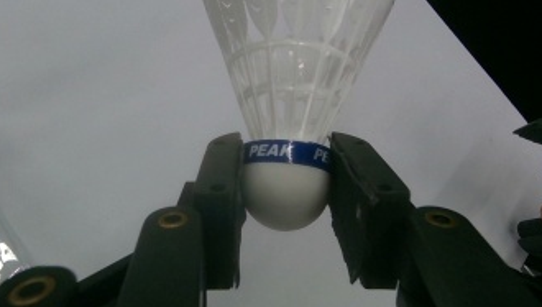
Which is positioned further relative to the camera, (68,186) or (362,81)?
(362,81)

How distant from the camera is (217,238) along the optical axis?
76mm

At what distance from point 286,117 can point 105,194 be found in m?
0.199

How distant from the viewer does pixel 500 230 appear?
1.286ft

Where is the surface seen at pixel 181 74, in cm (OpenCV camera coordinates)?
(-7.6, -6.7, 29.5)

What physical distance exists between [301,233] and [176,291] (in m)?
0.247

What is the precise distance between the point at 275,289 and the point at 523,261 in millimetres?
288

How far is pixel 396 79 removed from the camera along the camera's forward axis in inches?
15.93

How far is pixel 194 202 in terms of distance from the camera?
7.6 cm

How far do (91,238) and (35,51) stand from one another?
145mm

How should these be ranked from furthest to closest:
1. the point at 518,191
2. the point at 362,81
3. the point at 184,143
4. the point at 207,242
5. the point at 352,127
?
the point at 518,191, the point at 362,81, the point at 352,127, the point at 184,143, the point at 207,242

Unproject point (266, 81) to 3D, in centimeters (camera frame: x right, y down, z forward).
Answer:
(-0.1, -1.7, 8.3)

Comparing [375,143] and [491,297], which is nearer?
[491,297]

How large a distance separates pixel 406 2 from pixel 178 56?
12.74 inches

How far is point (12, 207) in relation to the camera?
0.703 ft

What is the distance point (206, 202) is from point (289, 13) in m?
0.045

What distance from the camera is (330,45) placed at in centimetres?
7.9

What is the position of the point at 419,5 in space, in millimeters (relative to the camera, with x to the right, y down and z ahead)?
(196, -196, 473)

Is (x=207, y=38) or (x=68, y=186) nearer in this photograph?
(x=68, y=186)

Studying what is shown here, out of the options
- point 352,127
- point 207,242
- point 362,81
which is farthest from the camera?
point 362,81

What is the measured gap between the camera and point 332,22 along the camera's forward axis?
7.8 centimetres

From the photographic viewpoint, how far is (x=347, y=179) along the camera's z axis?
0.280 ft

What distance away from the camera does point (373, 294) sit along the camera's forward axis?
0.303m
